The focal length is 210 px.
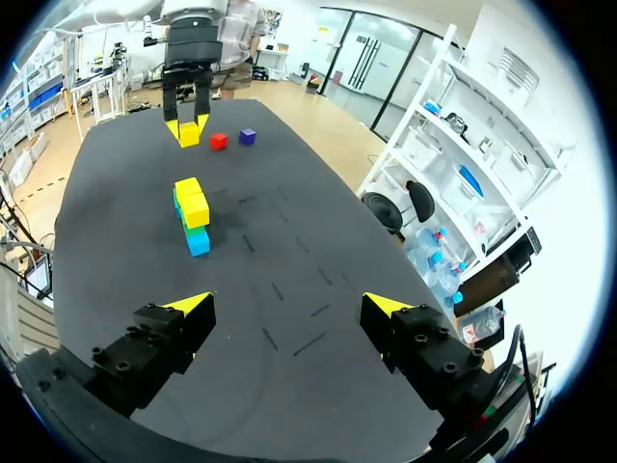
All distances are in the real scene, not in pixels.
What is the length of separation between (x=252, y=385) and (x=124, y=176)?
0.45m

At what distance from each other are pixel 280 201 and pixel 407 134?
1.38 metres

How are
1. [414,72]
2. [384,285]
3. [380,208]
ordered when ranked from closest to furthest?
[384,285] → [380,208] → [414,72]

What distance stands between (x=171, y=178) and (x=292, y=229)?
0.869ft

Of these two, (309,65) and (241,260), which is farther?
(309,65)

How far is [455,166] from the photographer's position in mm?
1111

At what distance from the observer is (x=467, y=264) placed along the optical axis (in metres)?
1.18

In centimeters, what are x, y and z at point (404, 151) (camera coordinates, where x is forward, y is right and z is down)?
(128.5, 79.8, -53.7)

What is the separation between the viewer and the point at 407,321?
0.06 m

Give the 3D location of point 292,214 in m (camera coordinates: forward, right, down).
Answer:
(0.385, -0.007, -0.019)

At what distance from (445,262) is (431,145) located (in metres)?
0.77

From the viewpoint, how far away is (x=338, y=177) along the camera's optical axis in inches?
20.02

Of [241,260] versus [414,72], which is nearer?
[241,260]

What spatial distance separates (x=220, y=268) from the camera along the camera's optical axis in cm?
27.9

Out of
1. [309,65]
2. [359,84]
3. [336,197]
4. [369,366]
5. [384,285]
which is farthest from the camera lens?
[309,65]

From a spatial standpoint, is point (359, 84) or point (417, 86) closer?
point (417, 86)

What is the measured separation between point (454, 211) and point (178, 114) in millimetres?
1573

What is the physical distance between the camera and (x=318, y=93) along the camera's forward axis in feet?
11.41

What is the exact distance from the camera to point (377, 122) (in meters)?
2.87

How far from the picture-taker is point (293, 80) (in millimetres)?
3621

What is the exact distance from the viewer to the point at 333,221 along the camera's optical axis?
1.333 ft

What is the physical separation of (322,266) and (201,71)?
36.0 centimetres

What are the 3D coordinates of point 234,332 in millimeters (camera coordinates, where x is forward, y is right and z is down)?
(230, -80, 140)
